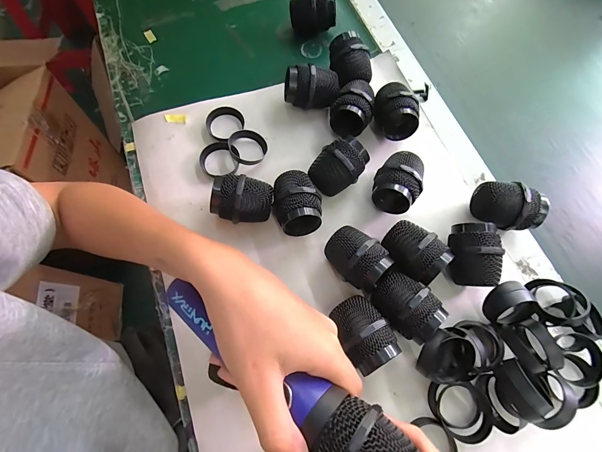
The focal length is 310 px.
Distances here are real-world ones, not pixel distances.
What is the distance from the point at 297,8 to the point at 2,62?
2.424 ft

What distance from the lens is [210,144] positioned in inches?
14.03

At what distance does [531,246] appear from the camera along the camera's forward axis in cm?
33.2

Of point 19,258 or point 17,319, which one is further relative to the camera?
point 19,258

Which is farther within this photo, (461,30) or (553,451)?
(461,30)

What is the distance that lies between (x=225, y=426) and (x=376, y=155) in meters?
0.310

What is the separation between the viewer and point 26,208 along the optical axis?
26.1 cm

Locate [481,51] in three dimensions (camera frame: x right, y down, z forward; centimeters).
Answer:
(56.6, -54.8, 97.6)

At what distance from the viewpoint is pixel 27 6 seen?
77.93 inches

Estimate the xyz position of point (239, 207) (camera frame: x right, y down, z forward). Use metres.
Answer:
(-0.058, -0.018, 0.296)

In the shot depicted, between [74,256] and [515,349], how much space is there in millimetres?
1060

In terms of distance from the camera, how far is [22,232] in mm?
257

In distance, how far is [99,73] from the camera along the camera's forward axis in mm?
1155

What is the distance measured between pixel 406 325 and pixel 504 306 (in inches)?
3.61

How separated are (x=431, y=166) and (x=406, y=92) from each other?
8.6 cm

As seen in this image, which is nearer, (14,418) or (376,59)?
(14,418)

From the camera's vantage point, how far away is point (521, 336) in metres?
0.289

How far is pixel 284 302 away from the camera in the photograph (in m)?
0.194

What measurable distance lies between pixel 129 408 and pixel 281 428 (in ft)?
0.743

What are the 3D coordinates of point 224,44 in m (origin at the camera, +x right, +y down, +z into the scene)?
(-0.107, -0.254, 0.436)

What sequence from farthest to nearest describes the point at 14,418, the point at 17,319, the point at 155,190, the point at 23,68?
1. the point at 23,68
2. the point at 155,190
3. the point at 14,418
4. the point at 17,319

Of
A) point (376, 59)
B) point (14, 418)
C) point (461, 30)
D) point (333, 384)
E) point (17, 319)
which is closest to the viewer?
point (333, 384)

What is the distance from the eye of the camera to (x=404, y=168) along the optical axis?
30.5cm
